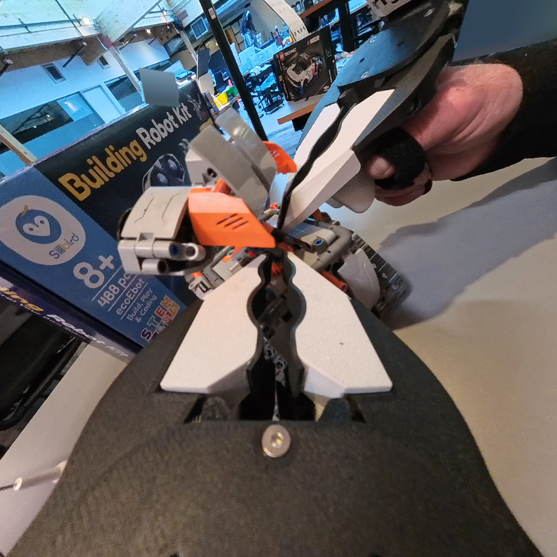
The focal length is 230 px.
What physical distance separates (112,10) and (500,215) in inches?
323.07

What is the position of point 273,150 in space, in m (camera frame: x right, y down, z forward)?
(-0.003, -0.075, 0.138)

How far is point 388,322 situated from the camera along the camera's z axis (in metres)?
0.221

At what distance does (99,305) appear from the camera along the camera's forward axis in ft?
0.605

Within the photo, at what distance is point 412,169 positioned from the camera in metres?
0.152

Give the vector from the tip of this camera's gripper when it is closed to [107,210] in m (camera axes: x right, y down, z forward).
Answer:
(-0.143, -0.041, 0.043)

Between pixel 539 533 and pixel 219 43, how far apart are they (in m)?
1.606

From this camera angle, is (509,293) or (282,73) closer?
(509,293)

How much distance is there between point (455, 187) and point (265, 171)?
30.5cm

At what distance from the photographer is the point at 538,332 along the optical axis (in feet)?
0.559

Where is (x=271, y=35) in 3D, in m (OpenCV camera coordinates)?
(-0.129, -4.811, 4.633)

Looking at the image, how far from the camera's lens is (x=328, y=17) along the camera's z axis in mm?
2147

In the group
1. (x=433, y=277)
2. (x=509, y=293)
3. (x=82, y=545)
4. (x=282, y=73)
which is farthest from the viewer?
(x=282, y=73)

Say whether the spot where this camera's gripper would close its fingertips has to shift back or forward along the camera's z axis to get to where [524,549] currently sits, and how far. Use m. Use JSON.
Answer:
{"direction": "back", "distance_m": 0.112}

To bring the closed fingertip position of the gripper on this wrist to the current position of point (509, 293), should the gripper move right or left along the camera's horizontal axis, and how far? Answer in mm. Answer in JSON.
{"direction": "right", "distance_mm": 192}

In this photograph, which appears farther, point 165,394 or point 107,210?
point 107,210

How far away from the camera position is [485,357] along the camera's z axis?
0.173 metres

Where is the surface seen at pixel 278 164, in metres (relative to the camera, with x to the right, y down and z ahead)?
(0.000, -0.069, 0.142)

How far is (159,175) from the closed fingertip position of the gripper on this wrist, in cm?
18.1

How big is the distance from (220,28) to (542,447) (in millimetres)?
1582

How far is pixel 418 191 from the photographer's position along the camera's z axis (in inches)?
8.07

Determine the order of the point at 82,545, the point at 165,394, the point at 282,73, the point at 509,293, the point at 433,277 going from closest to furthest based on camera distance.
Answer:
the point at 82,545 < the point at 165,394 < the point at 509,293 < the point at 433,277 < the point at 282,73

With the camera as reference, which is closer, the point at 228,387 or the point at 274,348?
the point at 228,387

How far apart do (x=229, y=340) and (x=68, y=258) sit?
166 millimetres

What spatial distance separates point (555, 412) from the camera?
14.2cm

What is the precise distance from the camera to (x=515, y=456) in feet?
0.449

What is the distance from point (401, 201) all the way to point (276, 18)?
678.8 centimetres
